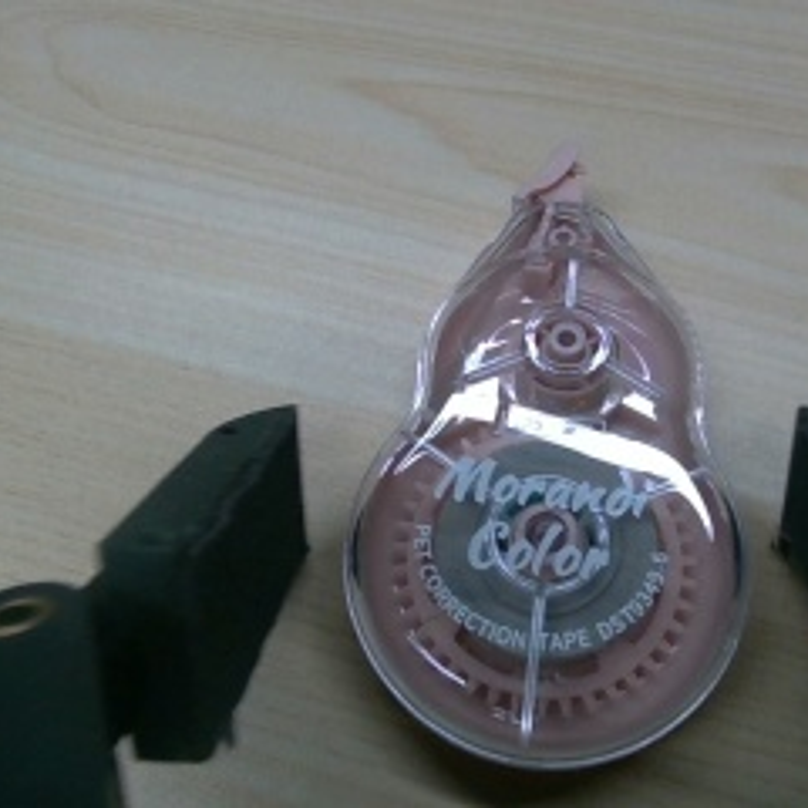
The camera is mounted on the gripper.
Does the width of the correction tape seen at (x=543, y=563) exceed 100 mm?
No

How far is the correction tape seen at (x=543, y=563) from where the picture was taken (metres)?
It's about 0.092 m away.

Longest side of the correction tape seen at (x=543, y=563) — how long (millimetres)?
close to 73 mm

